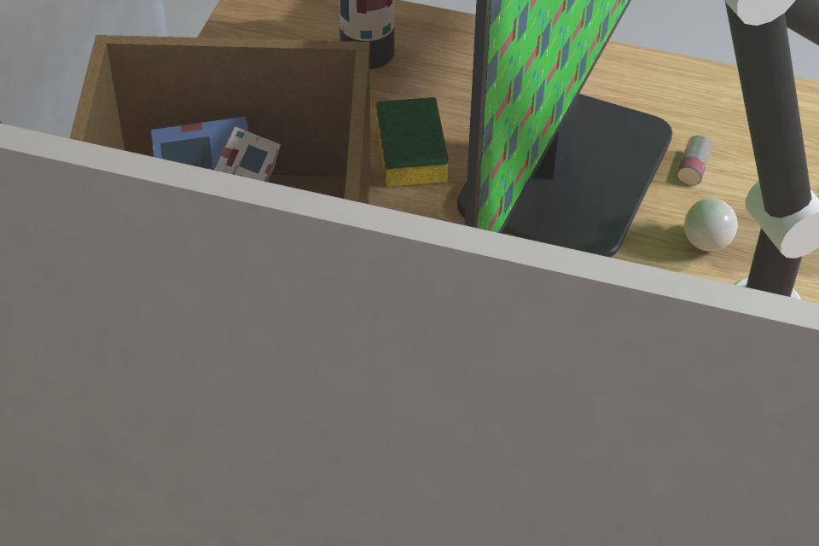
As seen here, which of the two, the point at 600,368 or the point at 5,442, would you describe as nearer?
the point at 600,368

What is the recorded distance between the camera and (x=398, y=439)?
1.070 meters

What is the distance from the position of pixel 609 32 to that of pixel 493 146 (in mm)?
355

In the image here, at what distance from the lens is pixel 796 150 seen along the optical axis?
1.269 metres

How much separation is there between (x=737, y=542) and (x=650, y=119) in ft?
2.301

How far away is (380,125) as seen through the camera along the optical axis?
1610 mm

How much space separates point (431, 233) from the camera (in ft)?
3.029

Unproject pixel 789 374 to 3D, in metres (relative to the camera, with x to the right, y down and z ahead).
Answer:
(0.220, 0.059, 0.909)

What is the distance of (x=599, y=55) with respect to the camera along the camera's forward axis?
156.3cm

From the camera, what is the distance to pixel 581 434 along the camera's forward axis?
1.007m

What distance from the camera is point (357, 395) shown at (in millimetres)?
1047

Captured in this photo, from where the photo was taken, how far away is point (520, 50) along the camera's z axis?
1260 millimetres

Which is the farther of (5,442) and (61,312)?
(5,442)

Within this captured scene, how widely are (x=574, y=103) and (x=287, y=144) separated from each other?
0.290 m

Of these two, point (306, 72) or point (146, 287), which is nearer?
point (146, 287)

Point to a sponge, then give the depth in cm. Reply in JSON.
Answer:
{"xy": [411, 142], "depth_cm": 159.4}

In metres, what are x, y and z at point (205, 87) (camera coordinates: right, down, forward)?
(-0.198, -0.179, 1.515)

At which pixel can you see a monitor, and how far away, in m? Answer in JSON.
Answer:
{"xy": [538, 109], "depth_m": 1.385}

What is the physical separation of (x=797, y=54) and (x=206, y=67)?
5.832 ft
